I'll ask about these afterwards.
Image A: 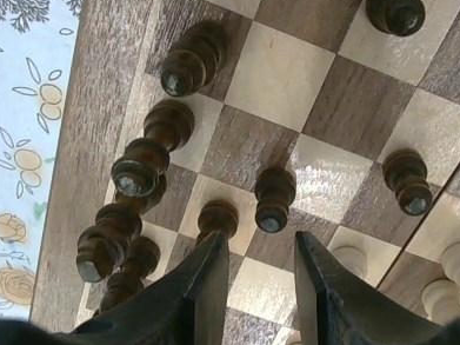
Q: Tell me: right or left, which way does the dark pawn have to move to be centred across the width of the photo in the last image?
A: Left
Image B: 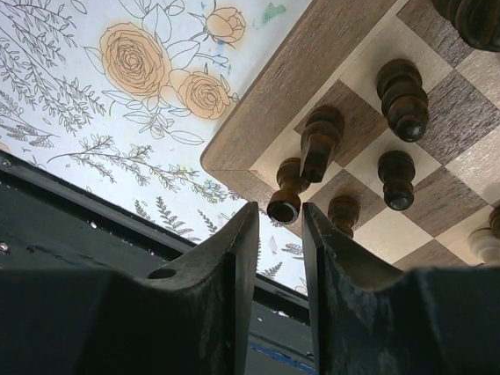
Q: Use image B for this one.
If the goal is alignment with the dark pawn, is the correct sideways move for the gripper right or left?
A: Right
